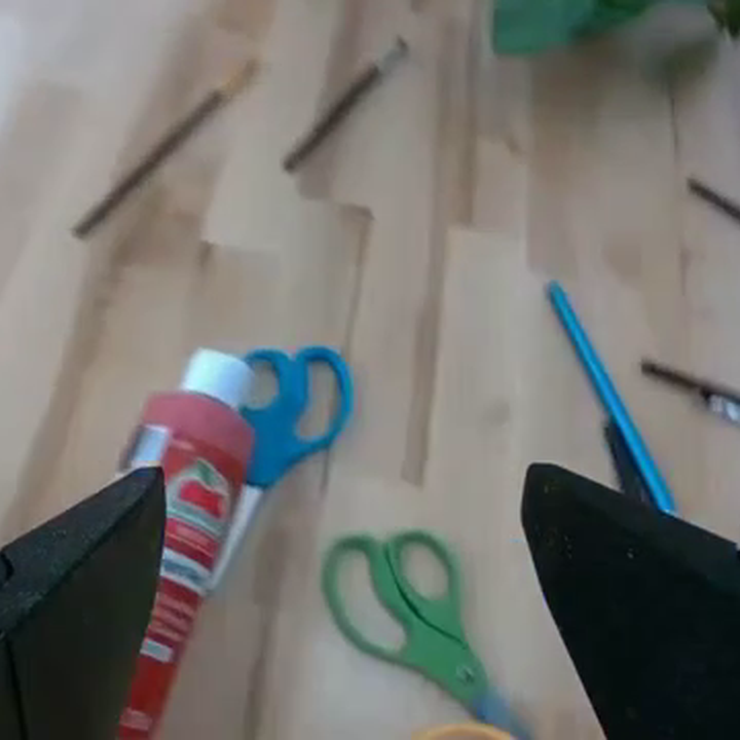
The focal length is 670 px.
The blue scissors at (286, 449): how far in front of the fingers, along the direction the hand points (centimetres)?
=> 17.1 cm.
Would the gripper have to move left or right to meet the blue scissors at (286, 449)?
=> Left.
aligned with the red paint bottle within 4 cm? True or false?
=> False.
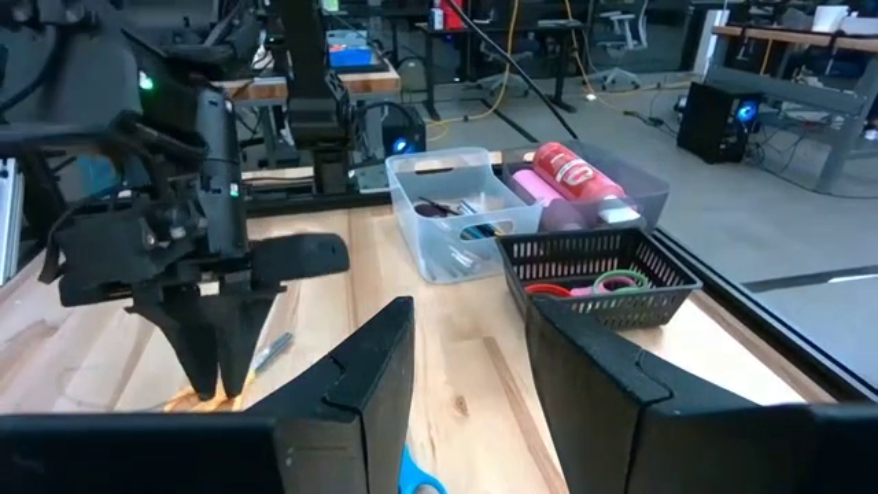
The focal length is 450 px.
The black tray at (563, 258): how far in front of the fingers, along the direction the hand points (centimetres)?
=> 34.2 cm.
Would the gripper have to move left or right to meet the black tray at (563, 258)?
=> Right.
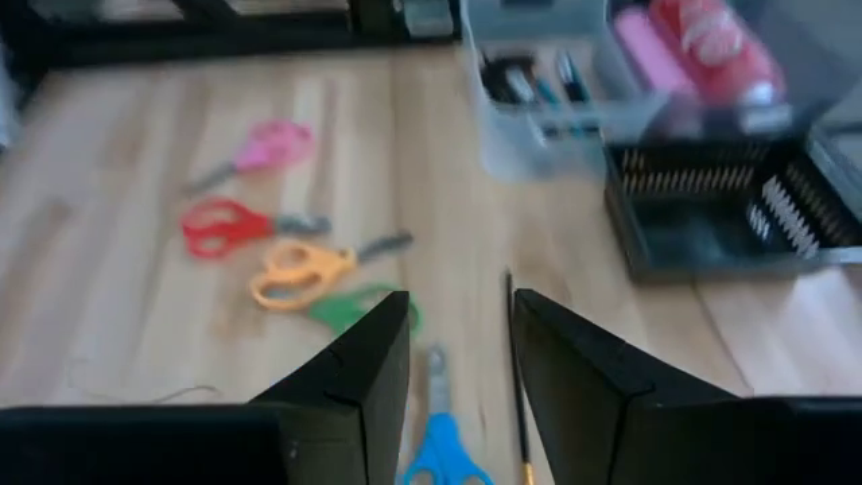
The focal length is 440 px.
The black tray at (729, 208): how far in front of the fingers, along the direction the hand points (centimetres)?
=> 25.2 cm.
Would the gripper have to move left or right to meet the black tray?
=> Right.
